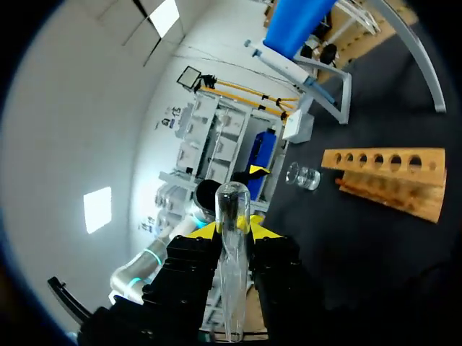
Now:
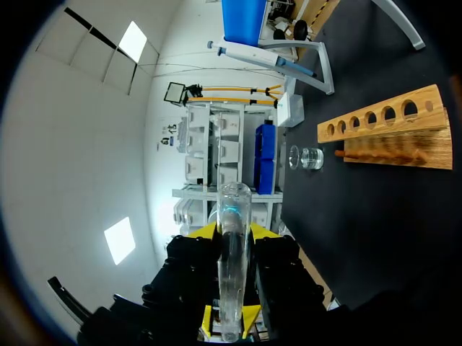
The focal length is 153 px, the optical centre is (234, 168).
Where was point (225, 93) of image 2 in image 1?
[237, 91]
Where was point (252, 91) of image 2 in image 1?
[263, 97]
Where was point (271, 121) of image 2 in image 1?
[274, 131]
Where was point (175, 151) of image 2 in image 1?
[172, 134]
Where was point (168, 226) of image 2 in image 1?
[148, 207]
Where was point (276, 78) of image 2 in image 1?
[290, 91]
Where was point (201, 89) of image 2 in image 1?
[215, 81]
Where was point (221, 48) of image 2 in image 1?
[257, 50]
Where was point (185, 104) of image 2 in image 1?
[195, 91]
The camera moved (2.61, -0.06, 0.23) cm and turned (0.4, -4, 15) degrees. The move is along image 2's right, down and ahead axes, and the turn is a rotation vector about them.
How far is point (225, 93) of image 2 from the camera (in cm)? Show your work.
Same point in image 1: (237, 91)
Lens distortion: too large to triangulate
Depth ≈ 217.4 cm
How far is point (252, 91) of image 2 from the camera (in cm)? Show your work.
Same point in image 1: (263, 97)
Lens distortion: too large to triangulate
Depth ≈ 180.0 cm
